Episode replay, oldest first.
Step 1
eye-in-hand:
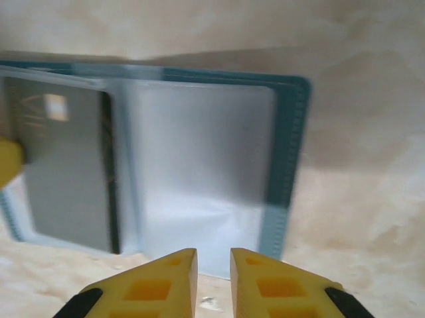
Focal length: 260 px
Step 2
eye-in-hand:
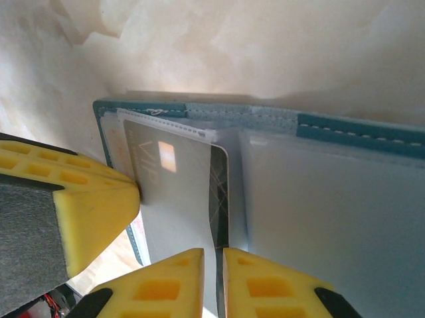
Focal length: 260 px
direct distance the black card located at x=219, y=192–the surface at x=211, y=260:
3.5 cm
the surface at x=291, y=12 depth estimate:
6.5 cm
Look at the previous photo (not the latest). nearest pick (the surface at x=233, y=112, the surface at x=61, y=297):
The surface at x=233, y=112
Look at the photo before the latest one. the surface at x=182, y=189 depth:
13.4 cm
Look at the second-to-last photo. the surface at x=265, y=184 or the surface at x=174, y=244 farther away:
The surface at x=174, y=244
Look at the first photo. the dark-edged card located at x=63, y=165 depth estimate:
12.5 cm
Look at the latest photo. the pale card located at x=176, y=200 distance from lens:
10.5 cm
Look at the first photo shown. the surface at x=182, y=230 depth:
14.5 cm
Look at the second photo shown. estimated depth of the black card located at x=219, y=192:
8.8 cm
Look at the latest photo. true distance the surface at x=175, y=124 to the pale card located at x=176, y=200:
3.2 cm
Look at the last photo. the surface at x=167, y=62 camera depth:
9.3 cm
